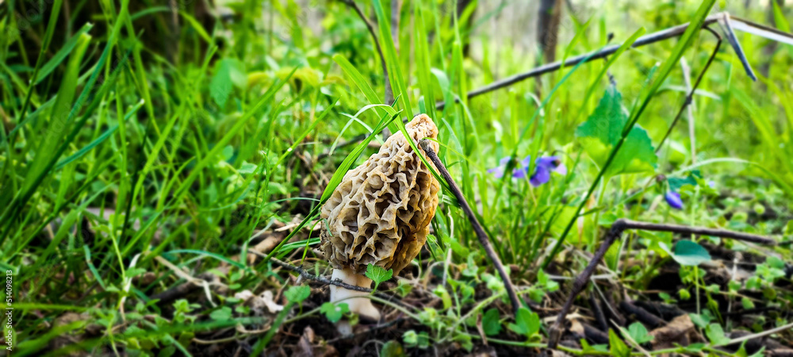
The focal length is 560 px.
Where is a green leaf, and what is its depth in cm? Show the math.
Position in the image: (611, 134)
Opposite edges: (595, 109), (641, 171)
Size in pixels = √((641 − 595)² + (171 − 109)²) = 77 px
Physical size ≈ 4.2 cm
Depth = focal length × physical size ÷ size in pixels = 560 × 4.2 ÷ 77 = 30.5 cm
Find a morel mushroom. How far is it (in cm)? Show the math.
Position in the image: (381, 214)
Opposite edges: (338, 300), (425, 114)
Size in pixels = √((425 − 338)² + (300 − 114)²) = 205 px
Physical size ≈ 7.6 cm
Depth = focal length × physical size ÷ size in pixels = 560 × 7.6 ÷ 205 = 20.8 cm
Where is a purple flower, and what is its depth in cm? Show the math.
Position in the image: (538, 169)
Opposite edges: (488, 170), (566, 168)
Size in pixels = √((566 − 488)² + (170 − 168)²) = 78 px
Physical size ≈ 5.0 cm
Depth = focal length × physical size ÷ size in pixels = 560 × 5.0 ÷ 78 = 35.9 cm
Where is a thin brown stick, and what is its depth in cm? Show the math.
Position in the image: (611, 50)
Opposite edges: (435, 105), (764, 26)
Size in pixels = √((764 − 435)² + (105 − 26)²) = 338 px
Physical size ≈ 21.6 cm
Depth = focal length × physical size ÷ size in pixels = 560 × 21.6 ÷ 338 = 35.8 cm
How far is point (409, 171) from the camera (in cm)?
19.9
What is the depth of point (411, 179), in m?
0.198
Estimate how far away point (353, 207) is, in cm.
20.7
